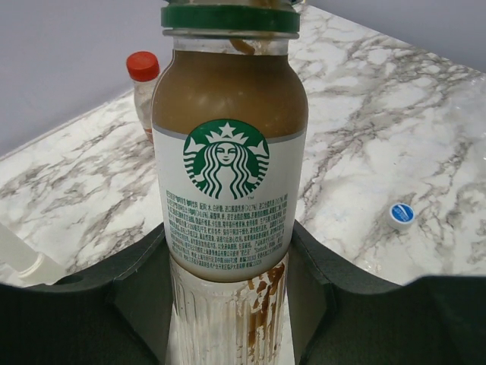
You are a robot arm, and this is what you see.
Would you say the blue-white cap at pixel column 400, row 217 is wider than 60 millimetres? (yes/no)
no

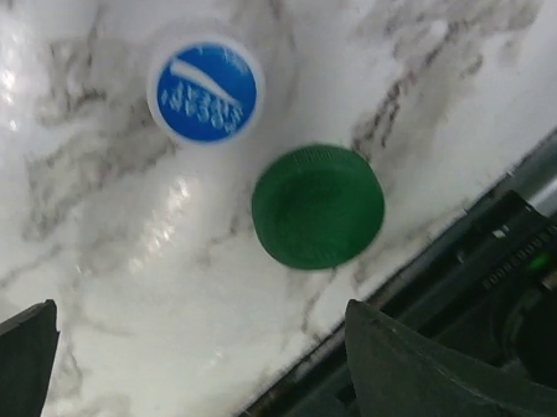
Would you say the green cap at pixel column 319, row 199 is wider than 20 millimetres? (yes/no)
yes

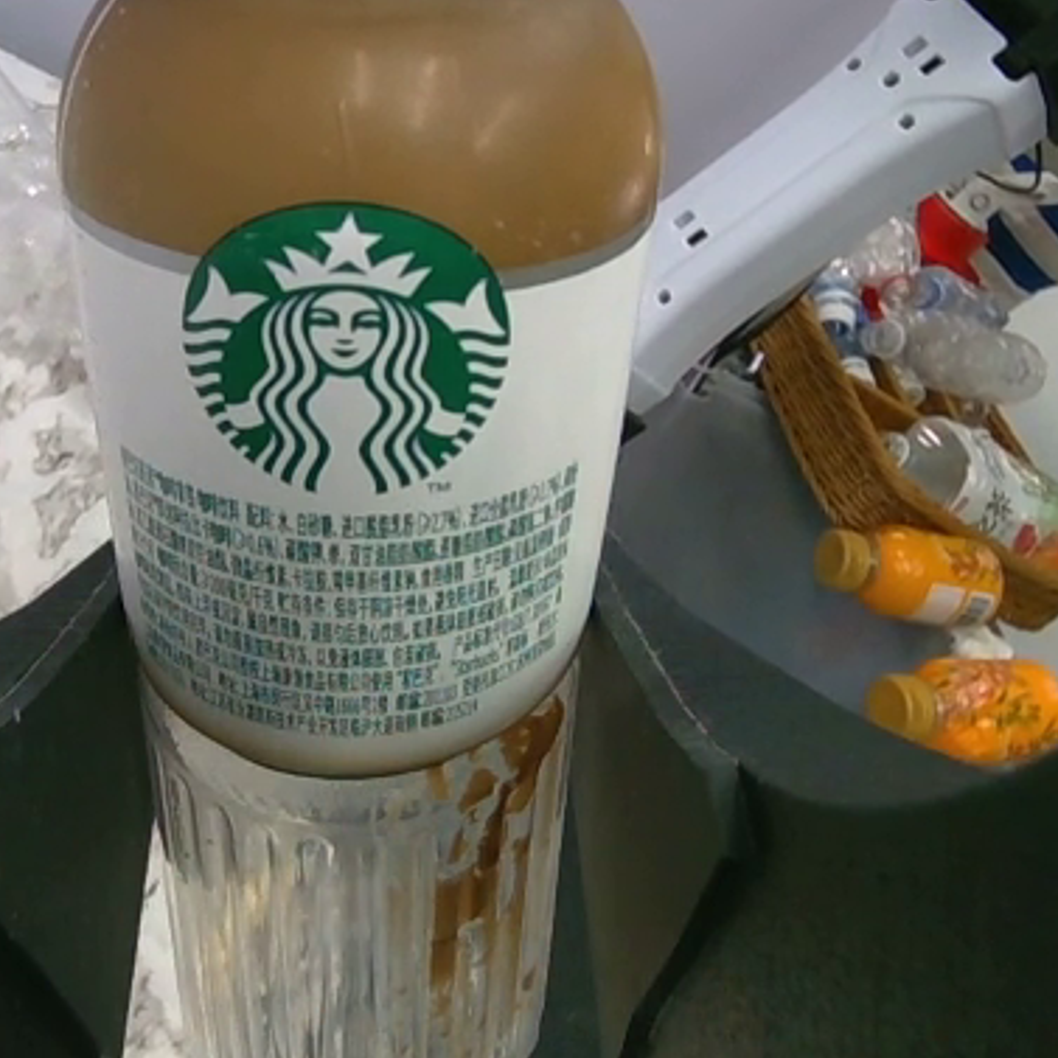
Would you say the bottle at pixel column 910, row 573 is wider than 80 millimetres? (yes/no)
no

